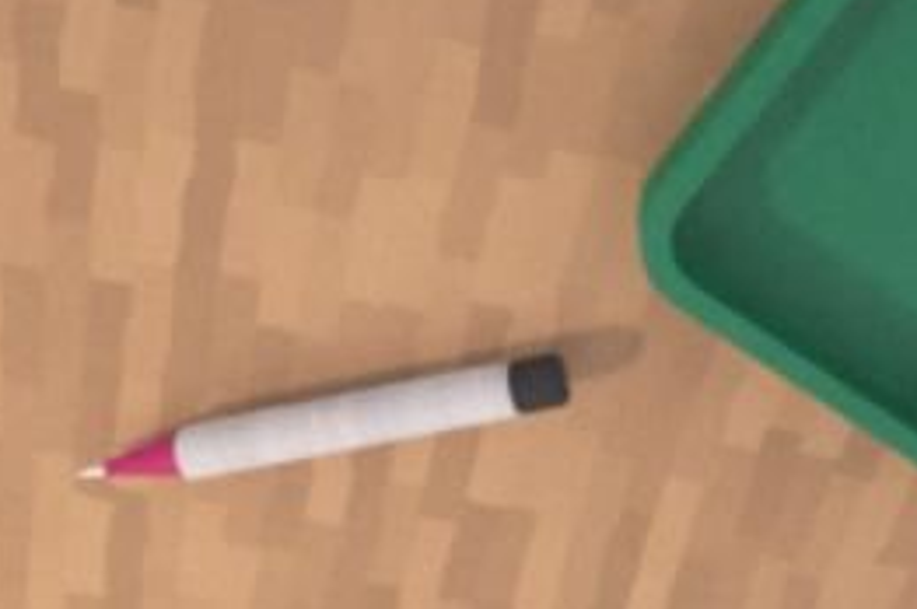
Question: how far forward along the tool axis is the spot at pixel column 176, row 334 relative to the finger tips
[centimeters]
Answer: 12.6

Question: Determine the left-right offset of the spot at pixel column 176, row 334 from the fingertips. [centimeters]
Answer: left by 7.4

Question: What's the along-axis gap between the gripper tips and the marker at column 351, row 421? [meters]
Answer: 0.114

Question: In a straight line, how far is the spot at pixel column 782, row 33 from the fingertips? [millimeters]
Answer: 118

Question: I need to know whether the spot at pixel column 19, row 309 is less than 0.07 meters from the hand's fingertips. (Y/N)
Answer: N

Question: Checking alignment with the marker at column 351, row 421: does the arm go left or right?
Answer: left

